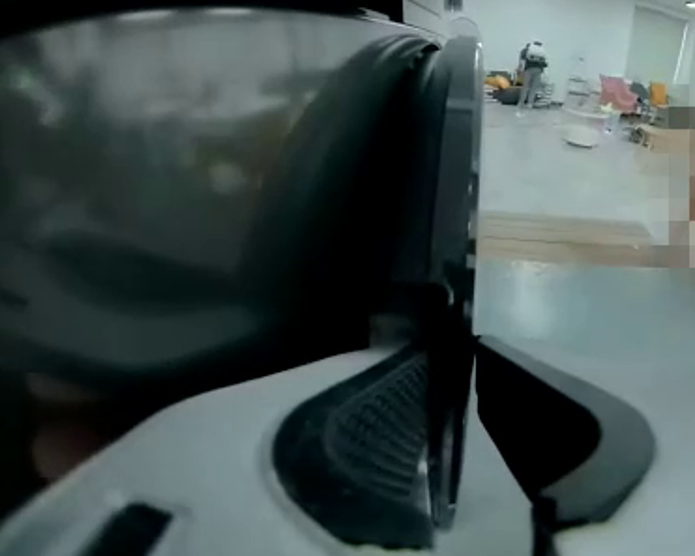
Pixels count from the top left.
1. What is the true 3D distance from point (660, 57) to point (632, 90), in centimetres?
130.4 cm
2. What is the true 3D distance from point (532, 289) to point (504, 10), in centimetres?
595.7 cm
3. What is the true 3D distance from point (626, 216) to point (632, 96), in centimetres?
447.5 cm
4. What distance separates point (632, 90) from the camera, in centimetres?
267.8 cm
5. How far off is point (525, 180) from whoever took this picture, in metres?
1.891 m
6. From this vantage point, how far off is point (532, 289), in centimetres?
79.9 cm
